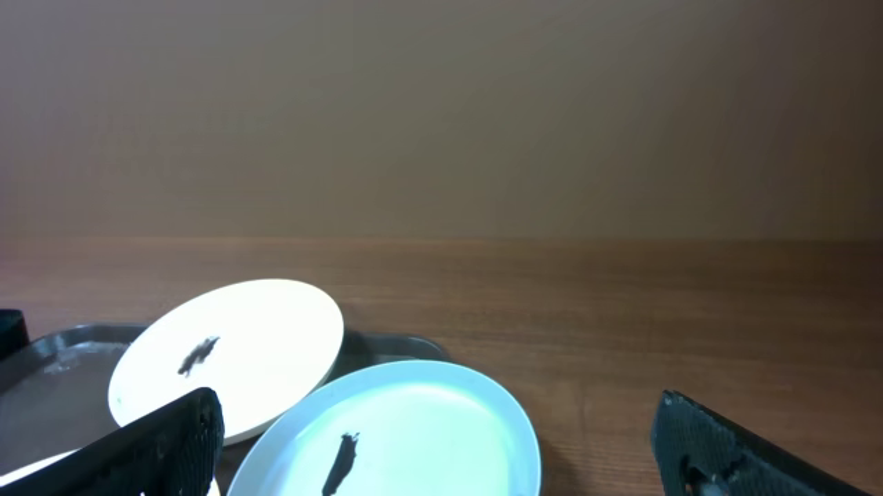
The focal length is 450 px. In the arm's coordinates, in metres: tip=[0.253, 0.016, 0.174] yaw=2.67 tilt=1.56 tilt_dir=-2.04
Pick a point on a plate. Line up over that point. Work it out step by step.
Plate: pixel (411, 429)
Going straight down, the gripper lands: below the picture
Offset right in the picture ≈ -0.025 m
Offset up in the picture ≈ 0.155 m
Picture right, in the arm's axes = (cos(yaw), sin(yaw)) = (cos(2.67), sin(2.67)) = (-0.891, 0.454)
Picture up, in the arm's axes = (-sin(yaw), cos(yaw)) = (-0.454, -0.891)
Move = offset right × picture right + offset up × picture up = -0.025 × (-0.891, 0.454) + 0.155 × (-0.454, -0.891) = (-0.048, -0.149) m
Target = tip + move = (0.253, 0.016) + (-0.048, -0.149) = (0.205, -0.133) m
Length of the move = √((-0.048)² + (-0.149)²) = 0.157 m
Lined up before the move (within 0.02 m)? 0.157 ≥ 0.02, so no
